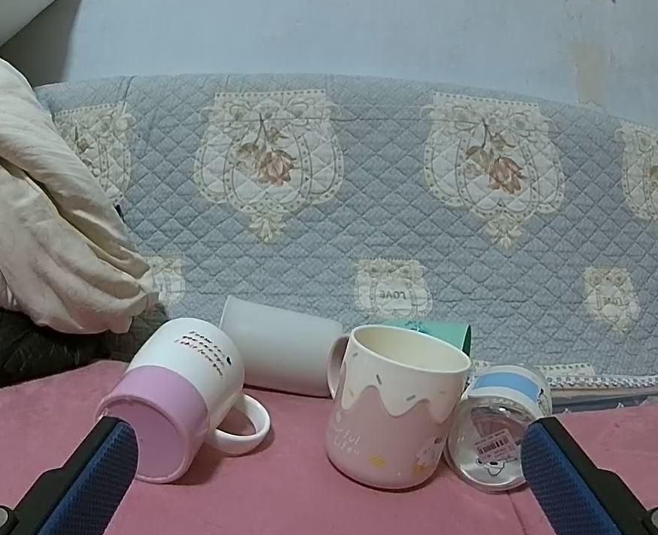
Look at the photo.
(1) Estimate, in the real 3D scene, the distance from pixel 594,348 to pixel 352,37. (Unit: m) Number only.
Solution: 0.541
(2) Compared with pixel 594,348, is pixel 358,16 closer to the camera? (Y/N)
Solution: N
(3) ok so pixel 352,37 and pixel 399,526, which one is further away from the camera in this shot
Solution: pixel 352,37
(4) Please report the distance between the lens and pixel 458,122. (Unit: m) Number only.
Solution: 0.555
